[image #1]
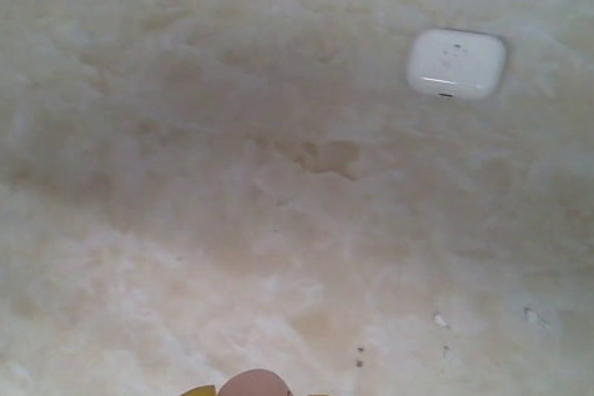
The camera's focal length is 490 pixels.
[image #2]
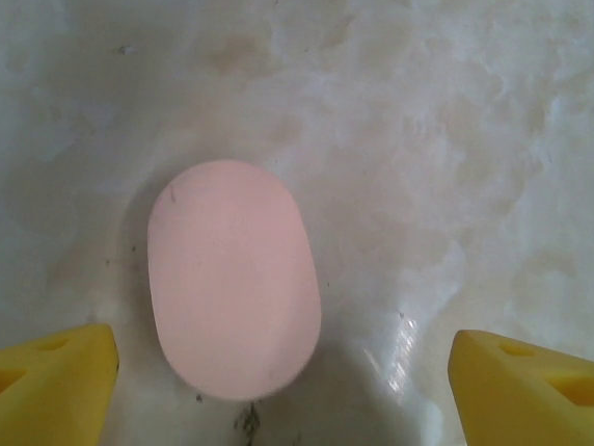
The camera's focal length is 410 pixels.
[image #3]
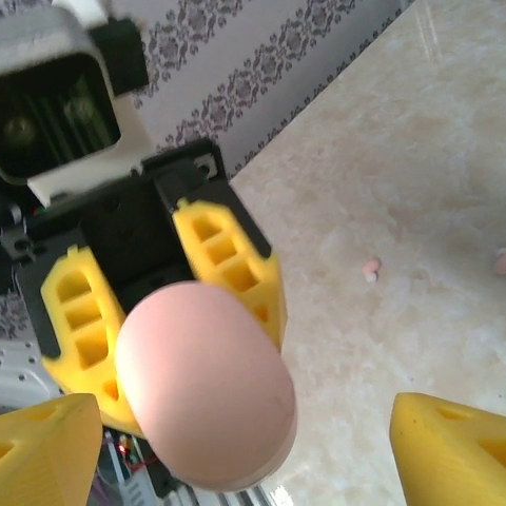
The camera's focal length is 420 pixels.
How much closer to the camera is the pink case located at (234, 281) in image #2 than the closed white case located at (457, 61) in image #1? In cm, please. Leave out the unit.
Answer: 21.5
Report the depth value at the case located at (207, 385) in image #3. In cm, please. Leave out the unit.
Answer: 10.1
